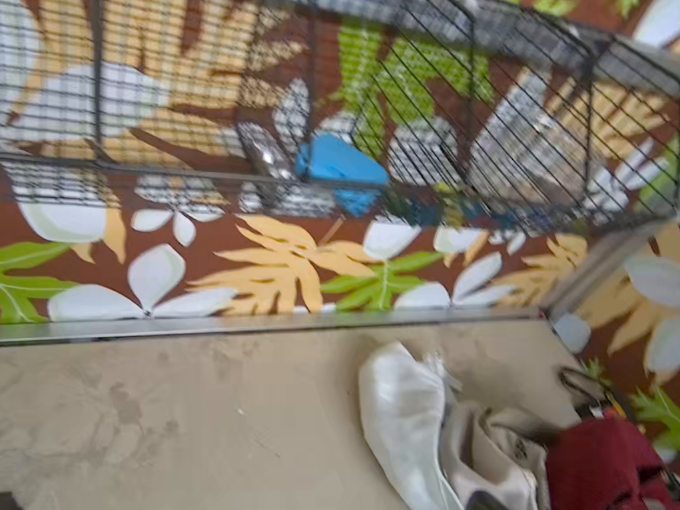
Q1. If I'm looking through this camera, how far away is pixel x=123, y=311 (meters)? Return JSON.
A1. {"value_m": 0.52}

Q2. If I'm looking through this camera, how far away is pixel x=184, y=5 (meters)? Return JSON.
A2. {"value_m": 0.32}

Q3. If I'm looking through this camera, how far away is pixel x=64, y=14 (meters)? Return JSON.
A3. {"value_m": 0.28}

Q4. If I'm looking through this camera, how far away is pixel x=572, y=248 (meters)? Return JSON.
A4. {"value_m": 0.82}

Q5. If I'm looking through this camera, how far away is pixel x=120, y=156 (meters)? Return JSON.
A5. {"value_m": 0.38}

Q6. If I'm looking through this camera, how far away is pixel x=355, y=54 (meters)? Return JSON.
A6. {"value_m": 0.40}

